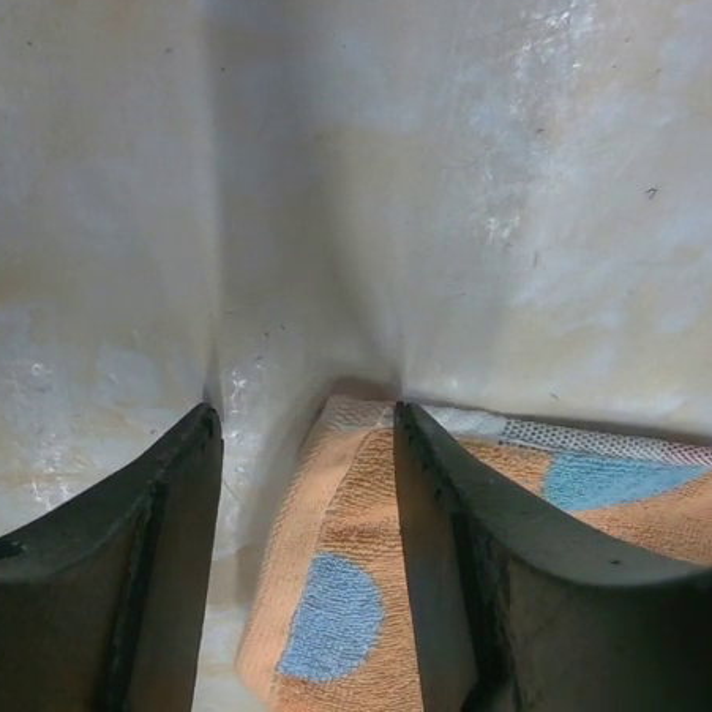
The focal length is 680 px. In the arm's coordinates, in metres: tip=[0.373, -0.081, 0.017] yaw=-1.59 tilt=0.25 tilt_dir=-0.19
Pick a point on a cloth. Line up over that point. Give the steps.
Cloth: pixel (701, 502)
Going straight down, the gripper lands at: (305, 411)
Gap right in the picture ≈ 0.103 m
Gap up in the picture ≈ -0.035 m
Picture right, in the arm's axes = (cos(yaw), sin(yaw)) = (cos(-1.59), sin(-1.59)) = (-0.019, -1.000)
Picture up, in the arm's axes = (-sin(yaw), cos(yaw)) = (1.000, -0.019)
Move = gap right × picture right + gap up × picture up = 0.103 × (-0.019, -1.000) + (-0.035) × (1.000, -0.019) = (-0.037, -0.102) m
New position = tip + move = (0.373, -0.081) + (-0.037, -0.102) = (0.336, -0.183) m
Length of the move = √((-0.037)² + (-0.102)²) = 0.109 m
Lined up already (within 0.02 m)? 0.109 ≥ 0.02, so no
